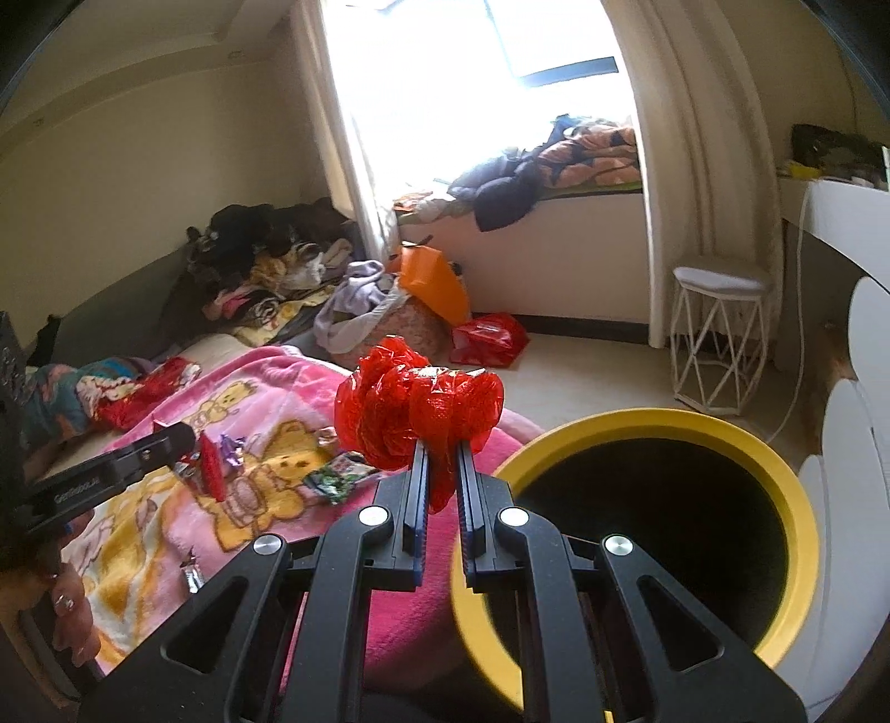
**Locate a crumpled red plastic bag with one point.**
(x=418, y=404)

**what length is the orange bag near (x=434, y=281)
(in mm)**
426 mm

